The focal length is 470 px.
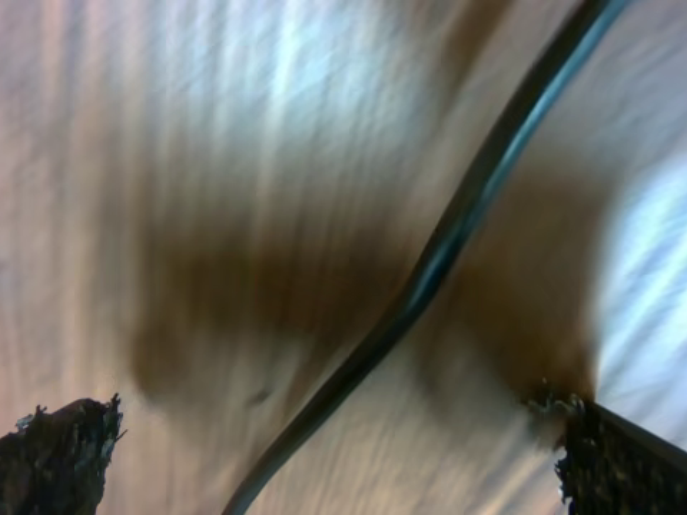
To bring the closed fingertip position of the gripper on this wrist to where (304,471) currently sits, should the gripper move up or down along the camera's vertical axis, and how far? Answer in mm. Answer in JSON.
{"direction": "down", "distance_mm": 20}

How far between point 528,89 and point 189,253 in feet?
0.221

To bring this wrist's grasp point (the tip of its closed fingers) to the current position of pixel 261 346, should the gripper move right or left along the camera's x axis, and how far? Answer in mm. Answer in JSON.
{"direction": "left", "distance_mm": 18}

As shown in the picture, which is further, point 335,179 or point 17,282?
point 17,282

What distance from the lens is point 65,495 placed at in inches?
3.19

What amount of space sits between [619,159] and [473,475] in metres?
0.077

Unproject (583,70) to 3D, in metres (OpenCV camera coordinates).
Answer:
(0.035, -0.027, 0.066)

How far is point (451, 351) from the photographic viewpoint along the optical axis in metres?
0.093

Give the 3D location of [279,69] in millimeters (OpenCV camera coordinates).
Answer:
(-10, -30, 73)

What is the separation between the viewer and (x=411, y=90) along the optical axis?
0.234 ft

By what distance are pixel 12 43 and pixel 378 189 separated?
6.7cm

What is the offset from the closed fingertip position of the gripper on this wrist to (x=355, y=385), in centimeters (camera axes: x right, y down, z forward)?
(0.2, -0.7, 0.6)

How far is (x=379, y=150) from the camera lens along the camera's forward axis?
7.7cm

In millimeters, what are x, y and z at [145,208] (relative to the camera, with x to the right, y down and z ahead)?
(-38, -9, 89)

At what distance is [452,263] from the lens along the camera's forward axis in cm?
8.4

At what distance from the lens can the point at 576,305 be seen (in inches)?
3.30

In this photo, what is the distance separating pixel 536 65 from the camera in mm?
67

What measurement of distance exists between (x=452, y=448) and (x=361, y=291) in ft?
0.150

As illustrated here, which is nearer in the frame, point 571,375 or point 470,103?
point 470,103

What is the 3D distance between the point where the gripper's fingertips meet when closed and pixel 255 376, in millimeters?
24

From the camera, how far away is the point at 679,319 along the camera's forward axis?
0.268 ft

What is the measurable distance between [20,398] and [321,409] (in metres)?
0.083

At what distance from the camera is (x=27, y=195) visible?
0.092 metres

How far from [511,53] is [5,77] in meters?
0.085
